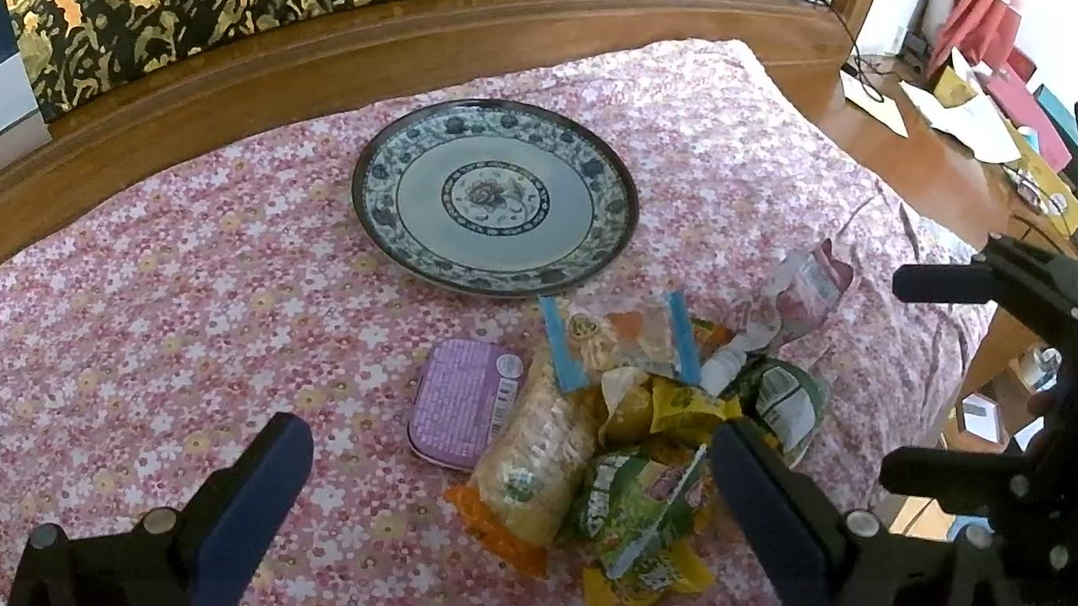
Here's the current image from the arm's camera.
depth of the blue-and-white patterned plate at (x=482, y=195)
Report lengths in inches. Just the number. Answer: 12
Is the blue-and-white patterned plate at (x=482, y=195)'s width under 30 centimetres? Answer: Yes.
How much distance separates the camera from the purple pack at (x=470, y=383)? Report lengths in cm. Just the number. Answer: 21
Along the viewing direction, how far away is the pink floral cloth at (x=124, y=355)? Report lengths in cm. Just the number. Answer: 20
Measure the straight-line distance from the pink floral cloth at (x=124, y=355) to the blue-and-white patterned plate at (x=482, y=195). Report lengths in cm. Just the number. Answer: 24
